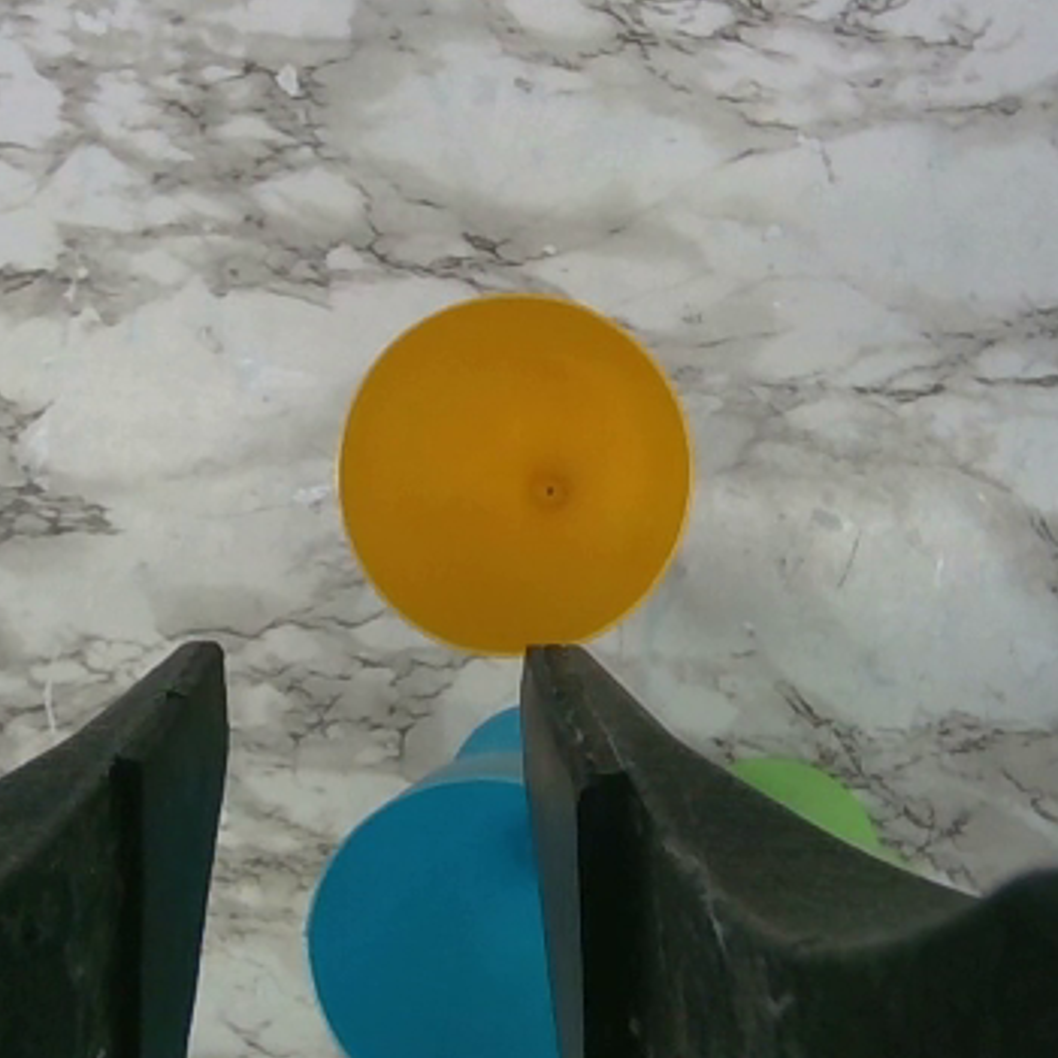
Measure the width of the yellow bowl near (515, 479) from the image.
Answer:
Around 8.0 cm
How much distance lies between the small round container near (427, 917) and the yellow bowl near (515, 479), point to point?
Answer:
Around 10.3 cm
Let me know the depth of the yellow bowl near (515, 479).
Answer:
Around 27.6 cm
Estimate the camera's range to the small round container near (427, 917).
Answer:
Around 27.4 cm
